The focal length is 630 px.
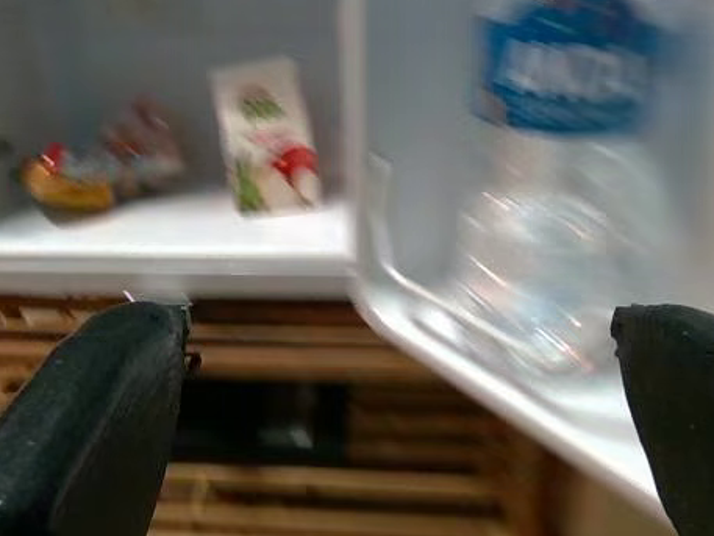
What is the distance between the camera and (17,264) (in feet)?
1.485

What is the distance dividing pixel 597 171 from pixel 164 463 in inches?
6.49

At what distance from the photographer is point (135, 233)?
474mm

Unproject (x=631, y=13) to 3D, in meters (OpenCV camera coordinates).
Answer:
(0.080, -0.074, 0.182)

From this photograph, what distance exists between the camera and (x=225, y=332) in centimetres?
42.9

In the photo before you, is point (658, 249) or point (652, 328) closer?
point (652, 328)

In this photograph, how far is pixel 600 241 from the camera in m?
0.215

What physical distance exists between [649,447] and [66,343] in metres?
0.082

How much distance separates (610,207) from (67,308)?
0.403 m

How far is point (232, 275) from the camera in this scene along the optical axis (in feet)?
1.461

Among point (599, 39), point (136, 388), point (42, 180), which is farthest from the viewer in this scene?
point (42, 180)

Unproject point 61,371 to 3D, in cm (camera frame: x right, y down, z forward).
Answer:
(-3.2, 1.1, 7.0)

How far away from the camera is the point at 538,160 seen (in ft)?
0.707

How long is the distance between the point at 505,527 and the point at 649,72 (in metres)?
0.399

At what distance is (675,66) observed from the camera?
188mm

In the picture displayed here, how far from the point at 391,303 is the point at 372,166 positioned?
0.066 metres

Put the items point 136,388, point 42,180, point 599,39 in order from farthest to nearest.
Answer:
point 42,180 > point 599,39 > point 136,388

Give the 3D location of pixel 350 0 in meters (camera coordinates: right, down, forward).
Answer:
(-0.002, -0.101, 0.239)

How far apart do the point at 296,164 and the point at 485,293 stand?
0.851 feet

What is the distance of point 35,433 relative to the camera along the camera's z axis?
0.203 ft

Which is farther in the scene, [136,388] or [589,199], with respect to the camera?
[589,199]

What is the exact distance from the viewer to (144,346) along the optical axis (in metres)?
0.079

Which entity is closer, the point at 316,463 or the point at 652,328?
the point at 652,328
